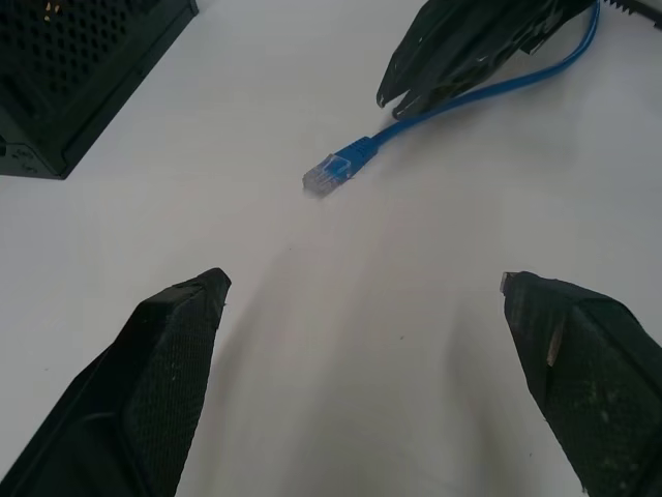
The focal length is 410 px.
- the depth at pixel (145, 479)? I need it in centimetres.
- 6.2 centimetres
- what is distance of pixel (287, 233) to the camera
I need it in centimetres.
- 17.4 centimetres
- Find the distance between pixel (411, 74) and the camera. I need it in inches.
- 6.2 inches
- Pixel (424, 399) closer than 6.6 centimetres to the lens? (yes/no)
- No
